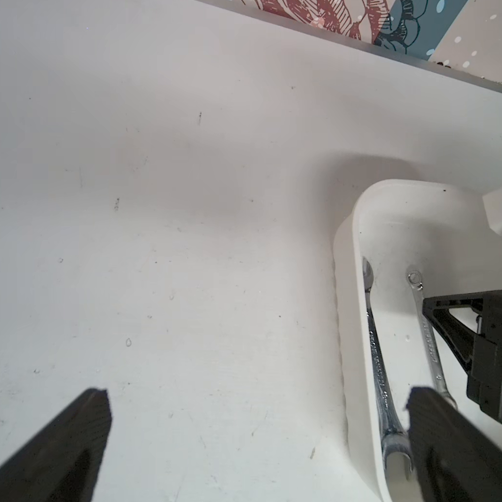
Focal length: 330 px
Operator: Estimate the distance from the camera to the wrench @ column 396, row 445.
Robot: 27.8 cm
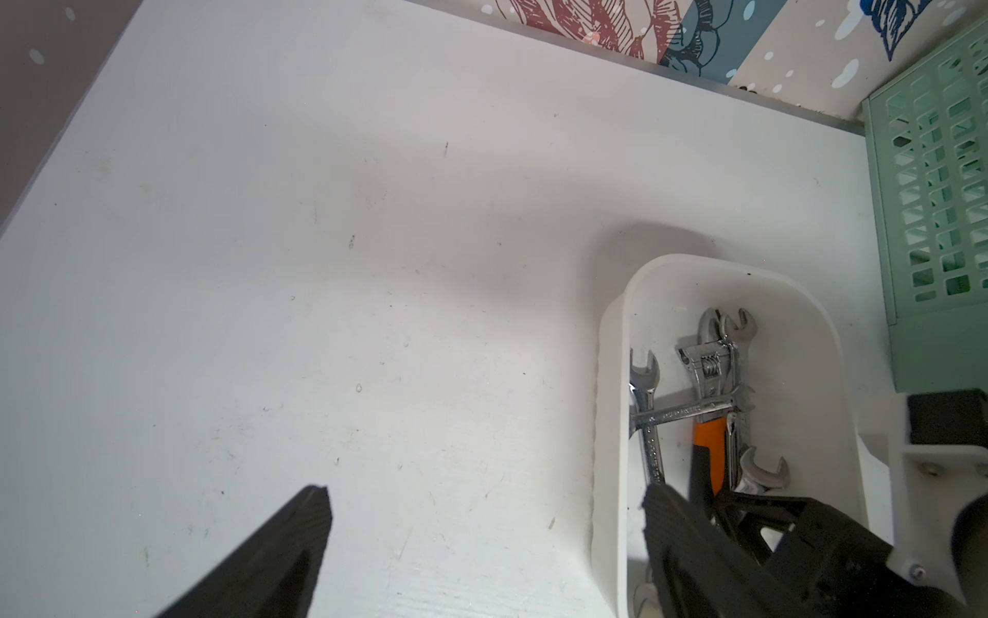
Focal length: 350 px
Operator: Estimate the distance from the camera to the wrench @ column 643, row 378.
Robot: 29.0 cm
